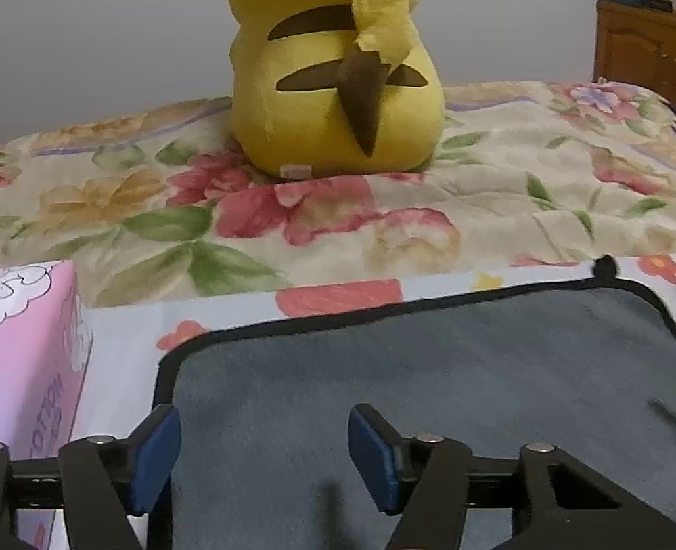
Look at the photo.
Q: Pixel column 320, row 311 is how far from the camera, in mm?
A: Around 290 millimeters
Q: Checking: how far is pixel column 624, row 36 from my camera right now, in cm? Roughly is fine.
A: Around 143 centimeters
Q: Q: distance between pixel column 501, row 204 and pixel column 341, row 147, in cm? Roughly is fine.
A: Around 17 centimeters
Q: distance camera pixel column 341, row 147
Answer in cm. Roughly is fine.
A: Around 48 centimeters
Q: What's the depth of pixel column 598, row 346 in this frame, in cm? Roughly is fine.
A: Around 25 centimeters
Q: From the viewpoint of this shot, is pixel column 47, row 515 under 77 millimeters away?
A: No
